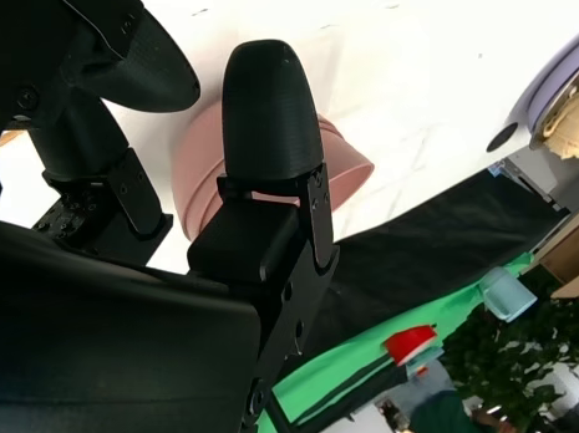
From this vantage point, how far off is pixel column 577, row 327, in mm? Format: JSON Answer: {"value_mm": 3393}
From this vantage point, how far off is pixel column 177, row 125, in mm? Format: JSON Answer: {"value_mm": 320}
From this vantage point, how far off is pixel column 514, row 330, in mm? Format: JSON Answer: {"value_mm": 3431}
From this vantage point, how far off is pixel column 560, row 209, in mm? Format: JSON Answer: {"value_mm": 1043}
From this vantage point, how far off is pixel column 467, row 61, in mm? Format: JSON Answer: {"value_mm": 493}
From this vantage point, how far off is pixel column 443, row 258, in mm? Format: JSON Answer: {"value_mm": 973}
